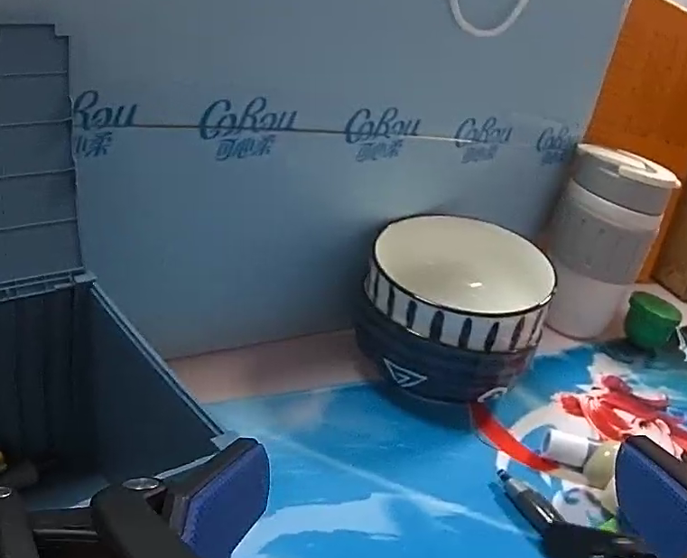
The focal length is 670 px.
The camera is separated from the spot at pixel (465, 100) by 16 in.
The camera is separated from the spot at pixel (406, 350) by 14 in.
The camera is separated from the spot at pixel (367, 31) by 13 in.
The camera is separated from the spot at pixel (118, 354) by 9 in.
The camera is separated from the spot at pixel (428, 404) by 15 in.
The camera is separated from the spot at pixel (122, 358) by 9 in.
